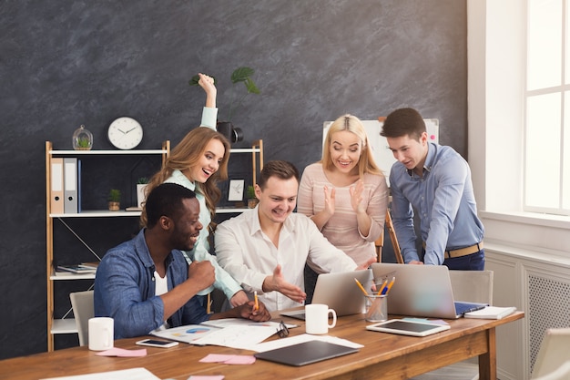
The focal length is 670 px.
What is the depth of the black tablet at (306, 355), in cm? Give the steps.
Edges: (254, 356), (358, 349)
True size parallel to the image plane ≈ 30.1 cm
Size in the image = sqrt((358 - 254)^2 + (356 - 349)^2) = 104 px
Distance from the camera = focal length * true size / size in the image = 670 * 30.1 / 104 = 193.9 cm
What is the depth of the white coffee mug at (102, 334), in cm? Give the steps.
Edges: (101, 317), (100, 351)
True size parallel to the image plane ≈ 10.3 cm
Size in the image = sqrt((101 - 100)^2 + (351 - 317)^2) = 34 px
Distance from the camera = focal length * true size / size in the image = 670 * 10.3 / 34 = 203.0 cm
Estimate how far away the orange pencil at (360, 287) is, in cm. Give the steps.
Edges: (354, 278), (367, 295)
True size parallel to the image plane ≈ 8.0 cm
Size in the image = sqrt((367 - 354)^2 + (295 - 278)^2) = 21 px
Distance from the camera = focal length * true size / size in the image = 670 * 8.0 / 21 = 255.2 cm
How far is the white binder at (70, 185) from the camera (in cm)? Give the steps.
Edges: (70, 157), (71, 213)
True size parallel to the image plane ≈ 35.6 cm
Size in the image = sqrt((71 - 70)^2 + (213 - 157)^2) = 56 px
Distance from the camera = focal length * true size / size in the image = 670 * 35.6 / 56 = 425.9 cm
